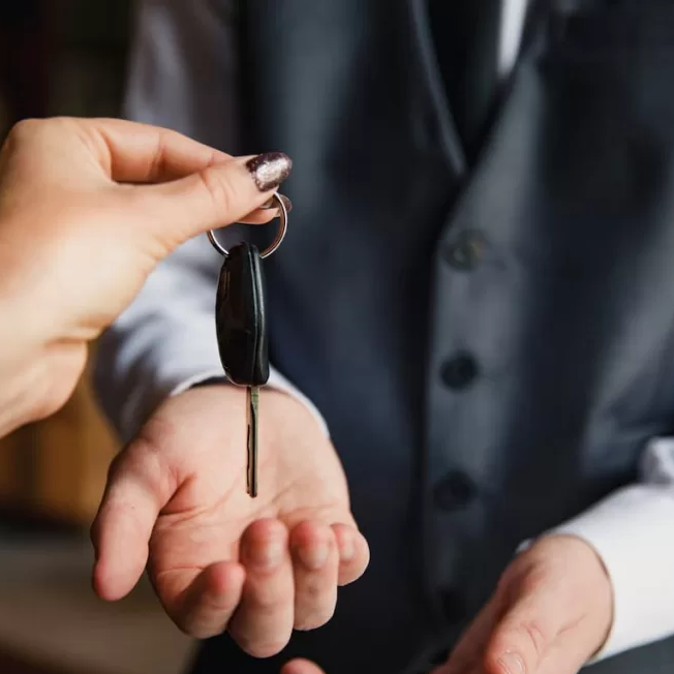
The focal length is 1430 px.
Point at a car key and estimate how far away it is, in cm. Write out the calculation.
Pixel: (245, 332)
Opposite edges: (251, 496), (275, 195)
Size in the image = sqrt((275 - 251)^2 + (496 - 195)^2) = 302 px
True size ≈ 11.9 cm
Distance from the camera = focal length * true size / size in the image = 1430 * 11.9 / 302 = 56.3 cm
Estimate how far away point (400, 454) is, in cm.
69.7
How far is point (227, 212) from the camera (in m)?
0.575
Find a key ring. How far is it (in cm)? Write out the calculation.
Pixel: (272, 245)
Opposite edges: (218, 250), (287, 220)
Size in the image = sqrt((287 - 218)^2 + (250 - 220)^2) = 75 px
True size ≈ 3.2 cm
Distance from the camera = focal length * true size / size in the image = 1430 * 3.2 / 75 = 61.0 cm
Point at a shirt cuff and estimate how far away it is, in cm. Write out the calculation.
Pixel: (648, 565)
Opposite edges: (630, 487), (668, 635)
Size in the image = sqrt((668 - 630)^2 + (635 - 487)^2) = 153 px
True size ≈ 7.2 cm
Distance from the camera = focal length * true size / size in the image = 1430 * 7.2 / 153 = 67.3 cm
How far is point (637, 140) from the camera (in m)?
0.670
